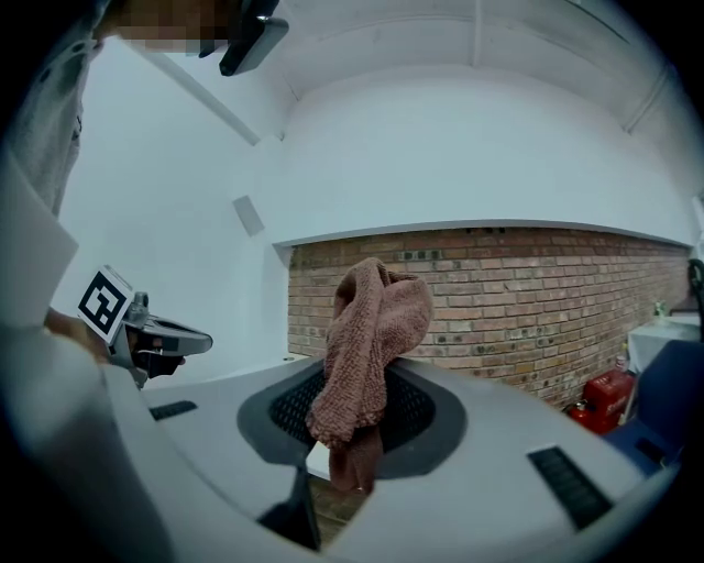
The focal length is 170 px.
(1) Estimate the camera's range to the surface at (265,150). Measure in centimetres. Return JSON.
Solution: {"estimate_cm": 85.9}
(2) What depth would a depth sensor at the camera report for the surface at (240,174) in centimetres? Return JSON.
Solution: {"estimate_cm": 83.8}
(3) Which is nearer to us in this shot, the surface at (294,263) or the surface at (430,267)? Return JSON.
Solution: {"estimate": "surface at (430,267)"}
